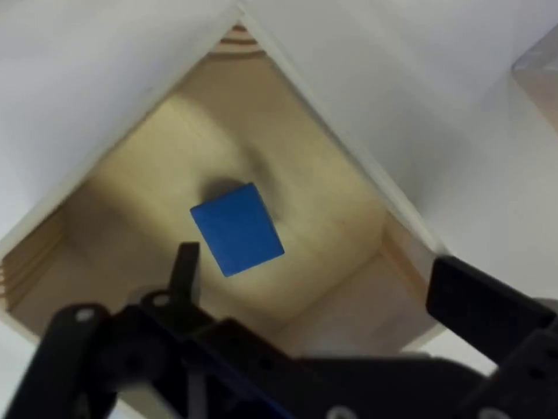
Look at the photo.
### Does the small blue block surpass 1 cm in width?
Yep.

